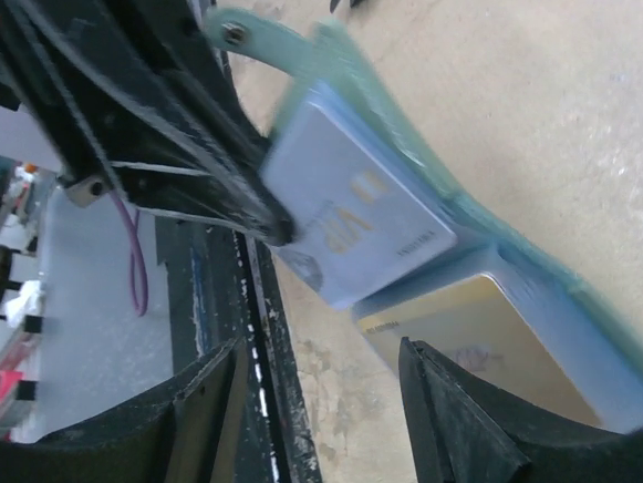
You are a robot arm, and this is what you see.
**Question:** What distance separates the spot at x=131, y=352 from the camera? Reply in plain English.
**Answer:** Depth: 49.8 centimeters.

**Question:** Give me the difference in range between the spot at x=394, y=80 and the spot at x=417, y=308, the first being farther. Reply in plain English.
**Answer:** My estimate is 15.7 centimeters.

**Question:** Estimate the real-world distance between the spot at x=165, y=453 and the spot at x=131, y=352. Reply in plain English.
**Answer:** Somewhere around 47.1 centimeters.

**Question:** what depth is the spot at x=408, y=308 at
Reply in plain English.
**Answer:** Roughly 15.9 centimeters.

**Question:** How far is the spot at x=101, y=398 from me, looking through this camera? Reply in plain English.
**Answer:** Roughly 52.9 centimeters from the viewpoint.

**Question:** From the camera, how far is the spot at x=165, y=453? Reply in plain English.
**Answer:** It's 6.8 centimeters away.

